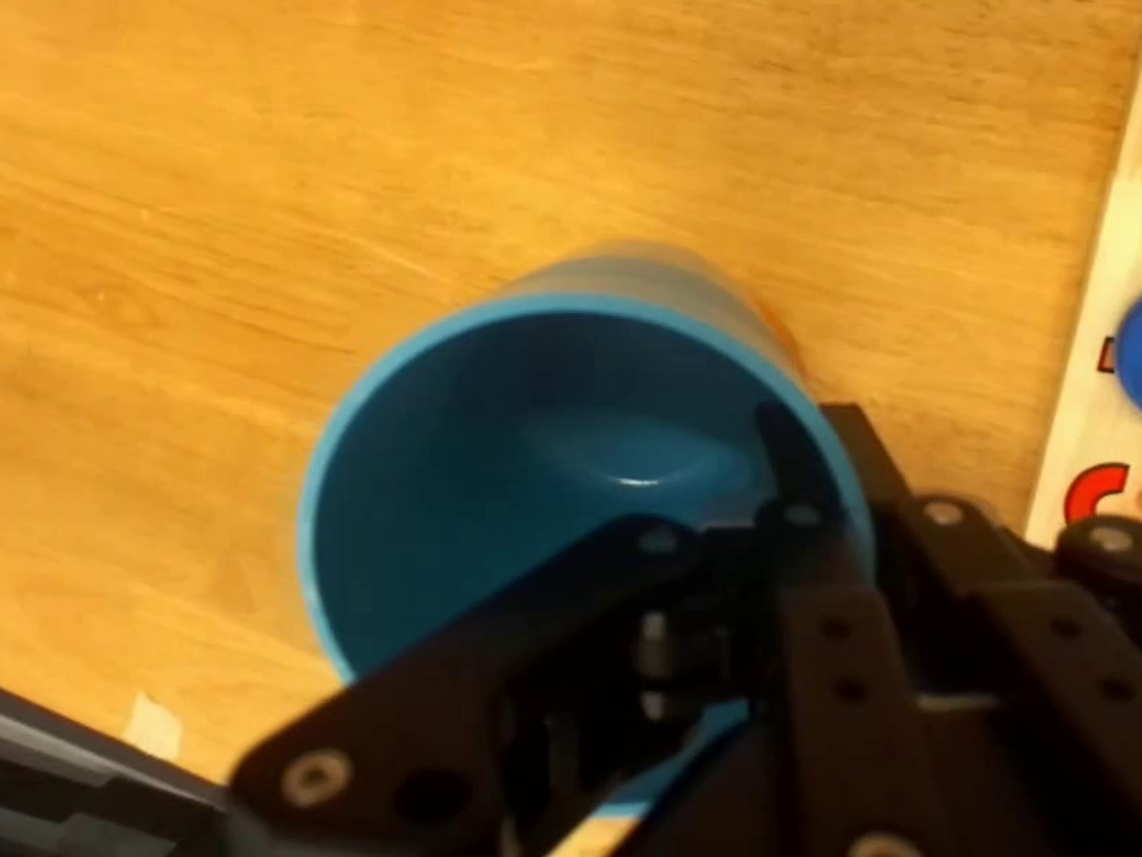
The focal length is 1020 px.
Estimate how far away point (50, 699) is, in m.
0.399
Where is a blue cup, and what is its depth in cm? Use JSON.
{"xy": [561, 459], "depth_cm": 21.7}
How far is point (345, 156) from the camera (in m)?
0.313
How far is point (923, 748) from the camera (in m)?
0.079
